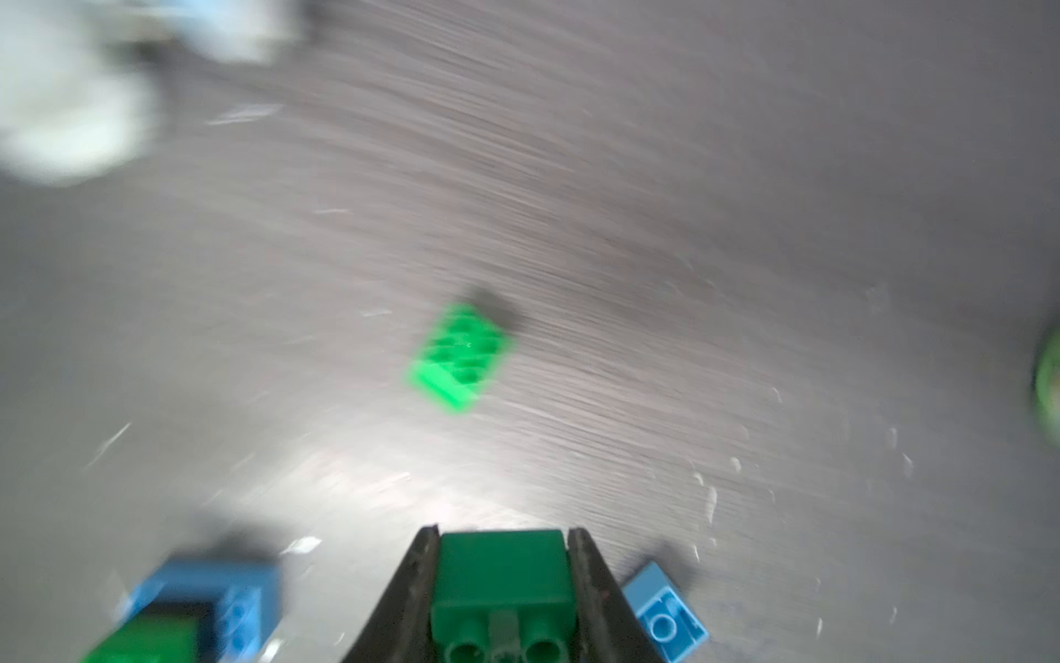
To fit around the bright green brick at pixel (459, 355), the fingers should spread 3 centimetres.
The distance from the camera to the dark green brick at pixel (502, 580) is 8 centimetres.
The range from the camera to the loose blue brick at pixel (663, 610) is 19 centimetres.
